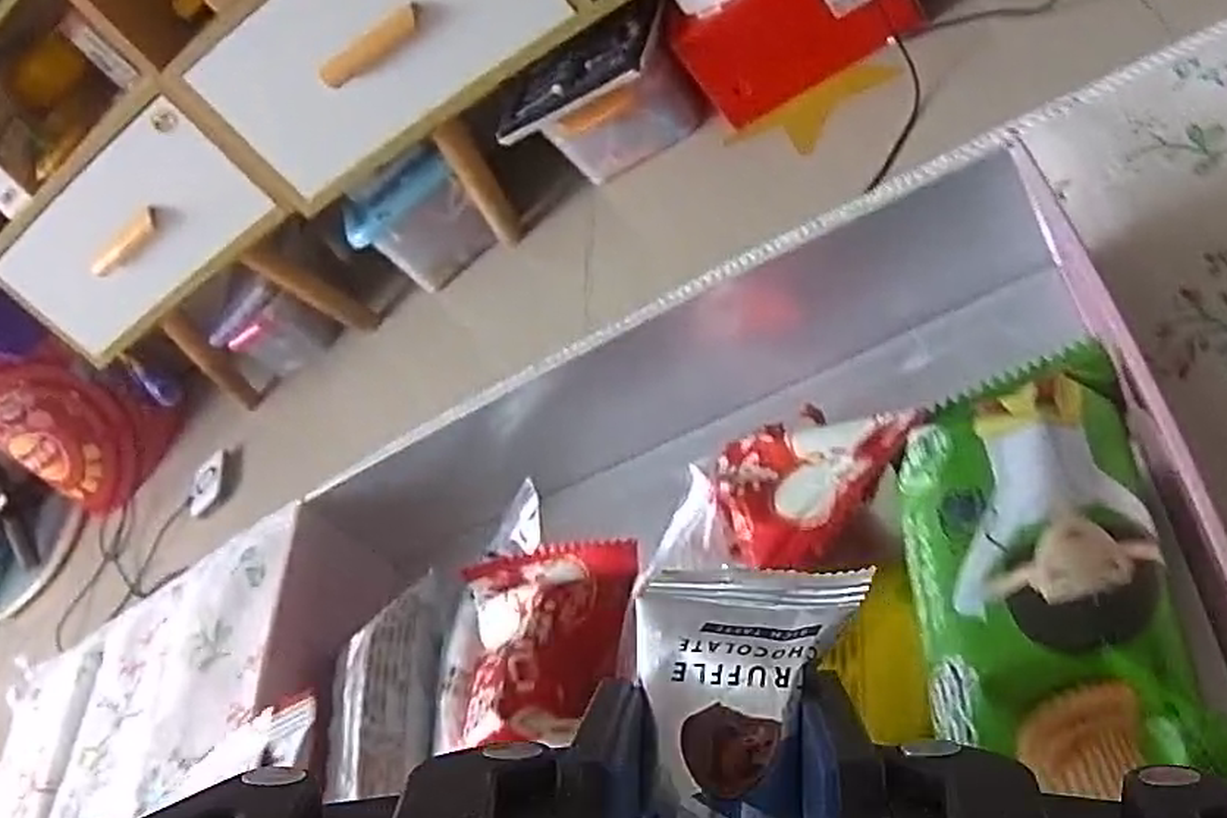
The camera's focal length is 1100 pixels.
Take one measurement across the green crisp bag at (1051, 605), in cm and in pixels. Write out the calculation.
Real size ≈ 4.6 cm
Edges: (925, 651), (1164, 565)
Size in the image = √((1164 − 925)² + (651 − 565)²) = 254 px
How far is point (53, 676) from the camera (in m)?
0.488
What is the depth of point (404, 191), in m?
1.143
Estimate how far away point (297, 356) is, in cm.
128.9
